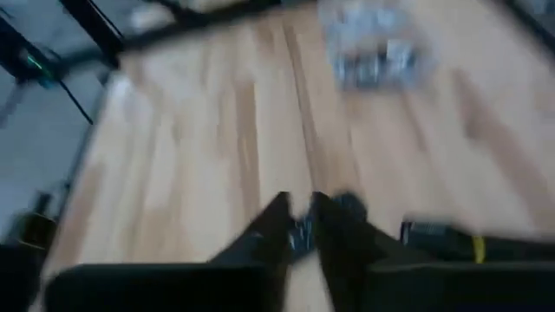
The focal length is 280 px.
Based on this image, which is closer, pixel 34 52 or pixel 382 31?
pixel 382 31

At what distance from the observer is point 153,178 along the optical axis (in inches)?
16.56

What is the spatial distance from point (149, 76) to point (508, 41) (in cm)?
60.4

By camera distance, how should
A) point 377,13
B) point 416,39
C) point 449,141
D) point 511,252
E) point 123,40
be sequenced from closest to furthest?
point 511,252, point 449,141, point 416,39, point 377,13, point 123,40

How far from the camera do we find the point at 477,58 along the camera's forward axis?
0.39 m

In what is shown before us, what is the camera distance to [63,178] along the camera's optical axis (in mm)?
467

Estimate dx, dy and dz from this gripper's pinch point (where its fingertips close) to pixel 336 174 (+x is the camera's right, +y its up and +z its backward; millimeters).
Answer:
(65, -3, -240)

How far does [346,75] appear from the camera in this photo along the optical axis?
422mm

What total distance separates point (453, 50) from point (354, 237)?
1.465 feet

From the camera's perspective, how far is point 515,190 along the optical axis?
28.9cm

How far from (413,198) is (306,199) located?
0.392ft

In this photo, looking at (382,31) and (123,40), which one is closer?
(382,31)

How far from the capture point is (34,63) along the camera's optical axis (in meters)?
0.67

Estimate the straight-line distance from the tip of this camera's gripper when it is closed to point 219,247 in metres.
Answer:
0.26

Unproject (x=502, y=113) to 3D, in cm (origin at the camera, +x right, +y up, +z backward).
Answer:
(27.2, 5.2, -33.5)

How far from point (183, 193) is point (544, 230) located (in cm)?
40.5

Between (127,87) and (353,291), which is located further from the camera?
(127,87)

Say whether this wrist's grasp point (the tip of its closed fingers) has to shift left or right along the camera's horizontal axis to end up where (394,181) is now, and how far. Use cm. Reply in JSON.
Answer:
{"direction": "right", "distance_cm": 12.7}

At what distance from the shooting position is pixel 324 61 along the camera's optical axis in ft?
1.51

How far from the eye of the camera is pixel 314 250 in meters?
0.31

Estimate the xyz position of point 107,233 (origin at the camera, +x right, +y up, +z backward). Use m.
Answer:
(-0.236, -0.107, -0.390)

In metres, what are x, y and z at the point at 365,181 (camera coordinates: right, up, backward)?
(0.106, -0.029, -0.335)

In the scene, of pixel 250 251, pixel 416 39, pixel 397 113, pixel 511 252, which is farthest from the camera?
pixel 416 39

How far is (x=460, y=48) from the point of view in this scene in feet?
1.32

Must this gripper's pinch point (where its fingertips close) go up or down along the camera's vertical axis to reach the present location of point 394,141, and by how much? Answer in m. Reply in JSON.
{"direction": "up", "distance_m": 0.038}

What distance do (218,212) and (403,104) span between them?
0.935ft

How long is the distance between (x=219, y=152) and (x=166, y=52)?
31.9cm
